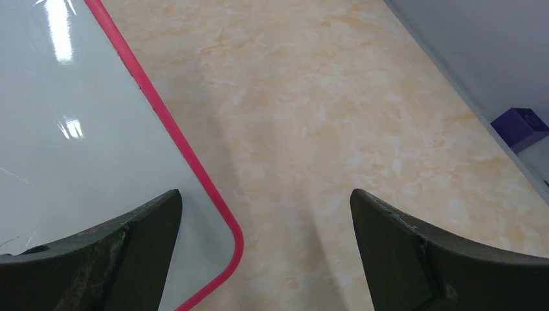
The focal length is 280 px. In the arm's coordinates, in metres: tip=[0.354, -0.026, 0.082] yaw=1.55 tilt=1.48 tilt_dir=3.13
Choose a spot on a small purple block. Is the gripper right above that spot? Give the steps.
Small purple block: pixel (519, 126)
Spot straight below the gripper: (270, 238)
Gap right in the image ~ 0.239 m
Gap up in the image ~ 0.109 m
Image right, in the arm's axes = (cos(yaw), sin(yaw)) = (cos(1.55), sin(1.55)) = (0.021, 1.000)
Image up, in the arm's axes = (-sin(yaw), cos(yaw)) = (-1.000, 0.021)
Move = gap right * image right + gap up * image up = 0.239 * (0.021, 1.000) + 0.109 * (-1.000, 0.021) = (-0.104, 0.241) m
New position = tip + move = (0.354, -0.026) + (-0.104, 0.241) = (0.250, 0.215) m
Length of the move = sqrt((-0.104)**2 + 0.241**2) = 0.262 m
Lined up (within 0.02 m)? 0.262 >= 0.02, so no
